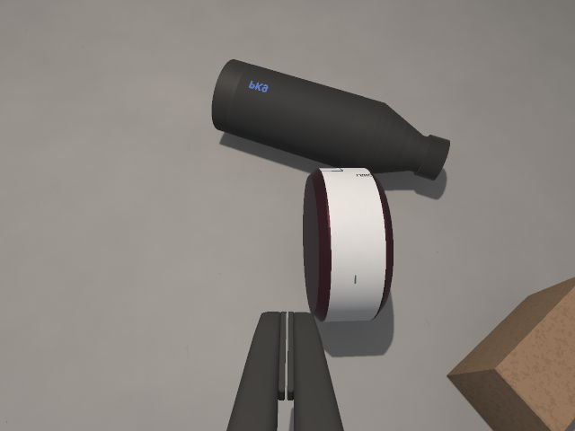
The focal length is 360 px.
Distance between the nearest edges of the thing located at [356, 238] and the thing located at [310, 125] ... 2.4 cm
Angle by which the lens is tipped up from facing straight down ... 27 deg
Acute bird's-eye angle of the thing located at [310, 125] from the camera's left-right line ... 20 deg
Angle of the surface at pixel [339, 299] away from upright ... 28 deg
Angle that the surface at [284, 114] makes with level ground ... 43 deg
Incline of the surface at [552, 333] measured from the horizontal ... 0 deg
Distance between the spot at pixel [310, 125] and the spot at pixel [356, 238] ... 10.7 cm
